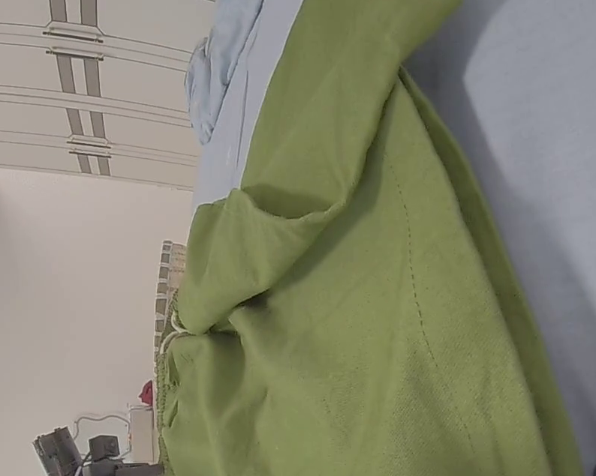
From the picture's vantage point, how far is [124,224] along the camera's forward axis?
10.429ft

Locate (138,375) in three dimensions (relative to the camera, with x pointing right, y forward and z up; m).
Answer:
(-1.382, 3.142, -1.098)

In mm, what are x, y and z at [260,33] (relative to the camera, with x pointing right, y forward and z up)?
(-68, 581, 311)

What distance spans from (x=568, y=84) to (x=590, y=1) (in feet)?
0.076

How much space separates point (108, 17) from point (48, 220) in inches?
81.70

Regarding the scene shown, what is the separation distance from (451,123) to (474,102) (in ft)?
0.034

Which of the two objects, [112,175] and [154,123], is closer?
[154,123]

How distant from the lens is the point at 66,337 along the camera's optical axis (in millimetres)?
2882

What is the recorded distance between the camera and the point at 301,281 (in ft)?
0.594

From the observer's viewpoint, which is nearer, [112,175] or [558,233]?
[558,233]

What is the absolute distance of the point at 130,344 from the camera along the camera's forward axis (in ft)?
10.435

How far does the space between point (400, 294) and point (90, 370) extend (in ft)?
11.500

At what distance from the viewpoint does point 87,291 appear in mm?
3028

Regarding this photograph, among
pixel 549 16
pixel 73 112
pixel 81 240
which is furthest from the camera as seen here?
pixel 81 240

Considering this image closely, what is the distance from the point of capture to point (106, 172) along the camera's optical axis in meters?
2.405

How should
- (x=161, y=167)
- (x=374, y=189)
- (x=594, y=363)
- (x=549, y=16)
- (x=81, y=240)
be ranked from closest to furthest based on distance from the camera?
(x=594, y=363) → (x=549, y=16) → (x=374, y=189) → (x=161, y=167) → (x=81, y=240)

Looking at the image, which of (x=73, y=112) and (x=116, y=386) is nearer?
(x=73, y=112)

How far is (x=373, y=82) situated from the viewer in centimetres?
12.1

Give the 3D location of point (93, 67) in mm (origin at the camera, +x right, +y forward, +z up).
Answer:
(-880, 1574, 720)

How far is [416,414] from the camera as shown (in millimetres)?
92

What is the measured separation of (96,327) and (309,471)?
3.401 metres

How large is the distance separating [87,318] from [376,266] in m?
3.417

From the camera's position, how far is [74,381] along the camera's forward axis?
2.862 meters
